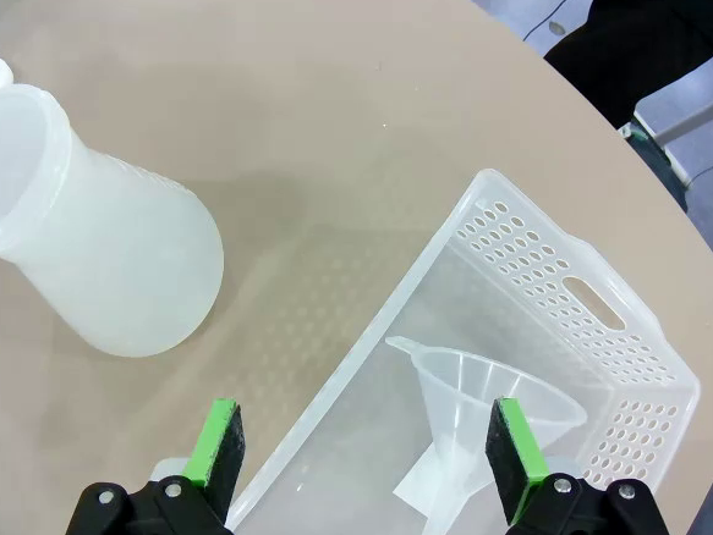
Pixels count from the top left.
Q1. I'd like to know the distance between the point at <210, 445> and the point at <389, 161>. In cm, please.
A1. 22.3

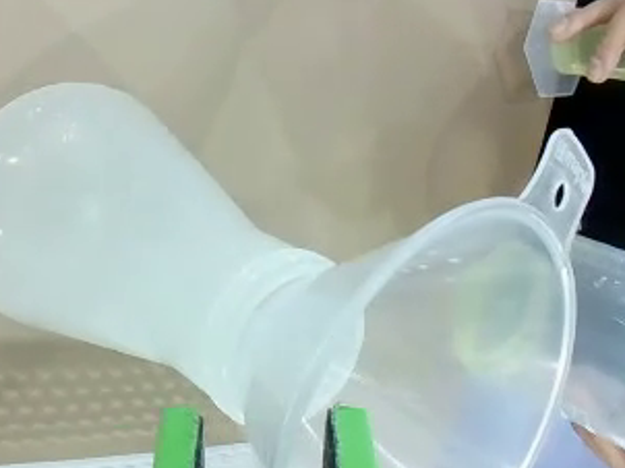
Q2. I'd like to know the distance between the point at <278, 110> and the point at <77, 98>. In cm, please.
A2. 10.8

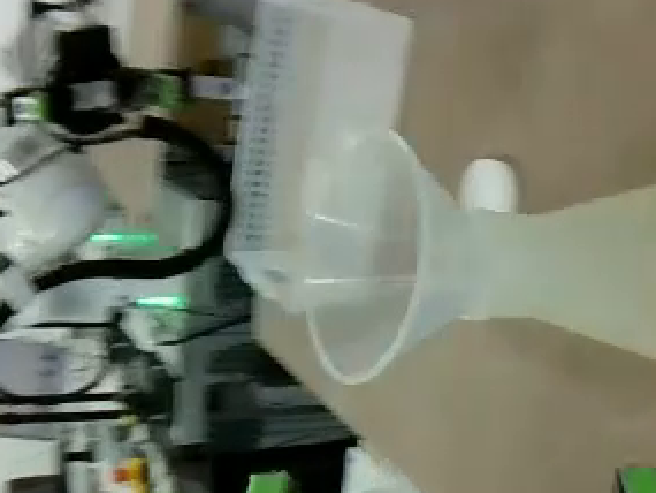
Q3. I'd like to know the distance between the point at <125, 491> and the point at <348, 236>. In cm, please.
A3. 184.7

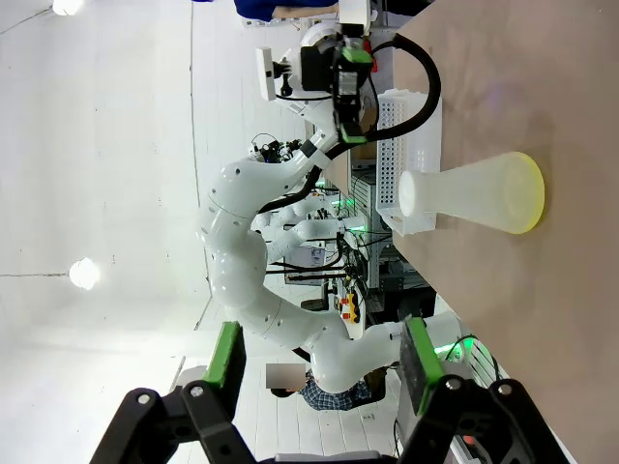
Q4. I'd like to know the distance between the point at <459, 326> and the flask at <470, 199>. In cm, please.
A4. 56.4

